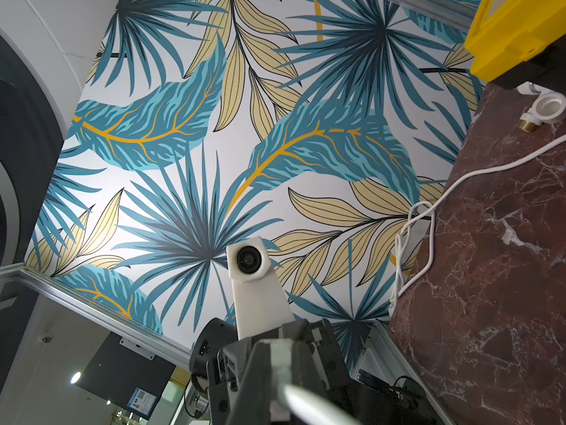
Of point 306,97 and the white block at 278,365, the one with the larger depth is point 306,97.
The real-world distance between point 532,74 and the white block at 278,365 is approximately 41.1 cm.
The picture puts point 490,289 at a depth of 38.6 cm.
